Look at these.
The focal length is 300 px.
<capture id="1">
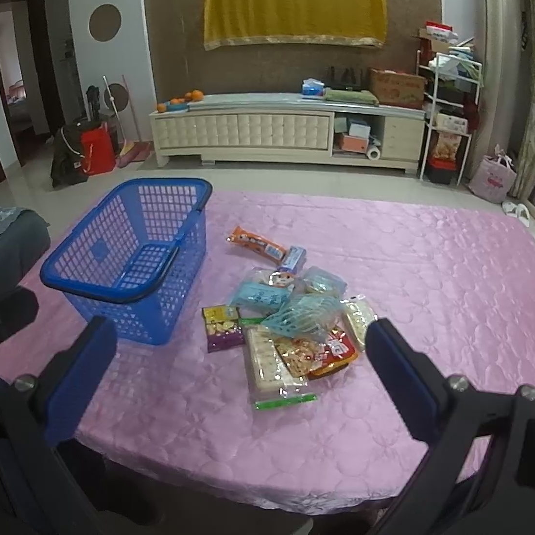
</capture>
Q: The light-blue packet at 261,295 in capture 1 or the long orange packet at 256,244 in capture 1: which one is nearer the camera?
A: light-blue packet
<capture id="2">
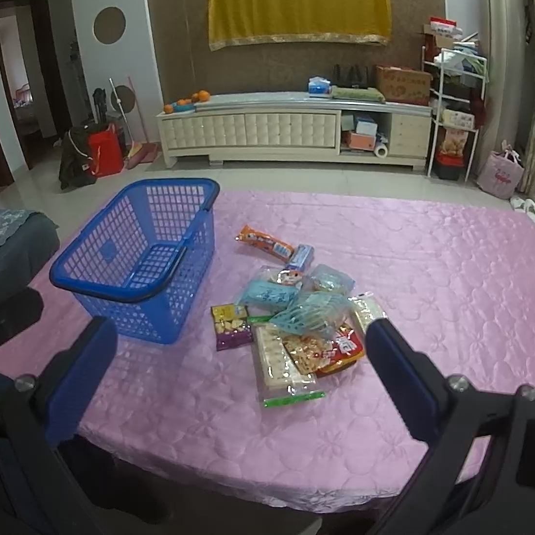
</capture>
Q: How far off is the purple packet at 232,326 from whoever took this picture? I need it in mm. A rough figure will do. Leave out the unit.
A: 367
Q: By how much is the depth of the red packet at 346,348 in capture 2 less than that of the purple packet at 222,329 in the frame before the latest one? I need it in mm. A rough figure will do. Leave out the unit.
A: 57
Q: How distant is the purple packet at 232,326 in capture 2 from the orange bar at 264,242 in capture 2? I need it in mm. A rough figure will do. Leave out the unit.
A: 163
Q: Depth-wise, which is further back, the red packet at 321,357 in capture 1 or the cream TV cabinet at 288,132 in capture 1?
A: cream TV cabinet
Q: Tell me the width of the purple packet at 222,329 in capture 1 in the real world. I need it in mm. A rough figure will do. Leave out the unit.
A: 45
